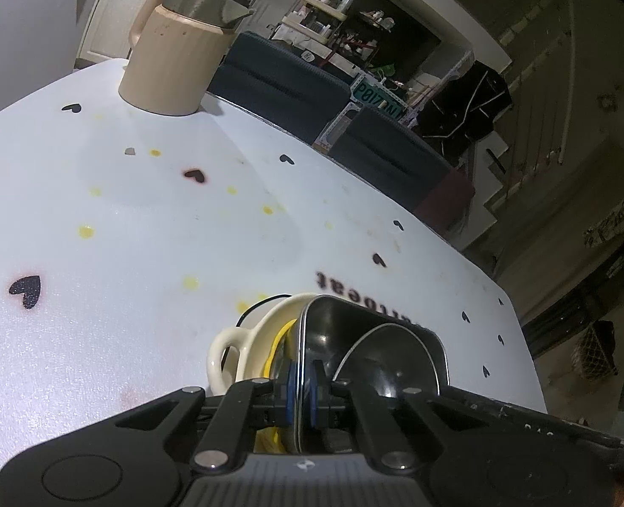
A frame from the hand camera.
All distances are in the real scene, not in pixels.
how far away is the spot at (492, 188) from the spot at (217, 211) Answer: About 236.7 cm apart.
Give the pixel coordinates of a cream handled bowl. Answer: (238, 353)
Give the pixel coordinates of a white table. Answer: (135, 221)
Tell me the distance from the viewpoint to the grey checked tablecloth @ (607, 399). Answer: I don't see a grey checked tablecloth.
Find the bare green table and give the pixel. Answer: I can't spot any bare green table.
